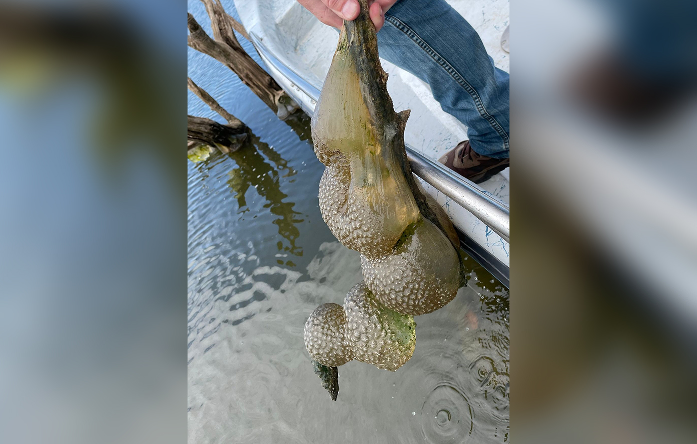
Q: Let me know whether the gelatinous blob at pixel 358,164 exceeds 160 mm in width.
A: No.
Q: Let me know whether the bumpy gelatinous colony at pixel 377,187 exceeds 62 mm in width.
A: Yes.
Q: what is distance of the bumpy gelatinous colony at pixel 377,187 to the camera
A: Approximately 63.8 cm.
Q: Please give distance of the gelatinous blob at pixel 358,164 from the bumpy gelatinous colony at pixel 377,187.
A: Approximately 3.7 cm.
